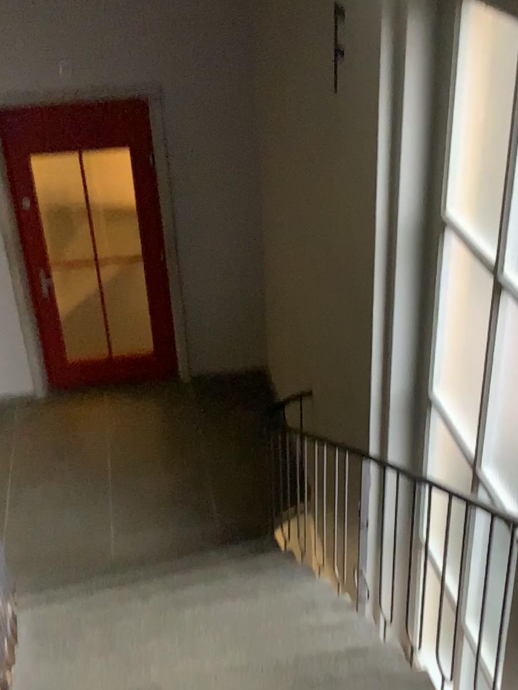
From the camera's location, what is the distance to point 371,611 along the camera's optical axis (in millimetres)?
4219

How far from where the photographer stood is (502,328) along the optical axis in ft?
11.5

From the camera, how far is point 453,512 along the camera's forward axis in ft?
10.5

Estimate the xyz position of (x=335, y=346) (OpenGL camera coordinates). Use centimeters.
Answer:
(40, -1, -490)

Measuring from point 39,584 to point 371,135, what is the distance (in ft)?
8.99

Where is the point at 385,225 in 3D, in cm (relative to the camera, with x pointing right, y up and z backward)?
(58, 55, -441)

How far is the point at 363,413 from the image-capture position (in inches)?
189

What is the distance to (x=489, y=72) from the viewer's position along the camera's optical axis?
344 centimetres

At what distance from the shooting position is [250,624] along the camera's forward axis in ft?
14.1

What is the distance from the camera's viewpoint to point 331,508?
4.74 metres

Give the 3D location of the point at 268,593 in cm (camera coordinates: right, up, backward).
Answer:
(5, -124, -469)

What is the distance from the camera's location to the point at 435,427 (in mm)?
4567

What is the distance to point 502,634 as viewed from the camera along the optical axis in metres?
2.86
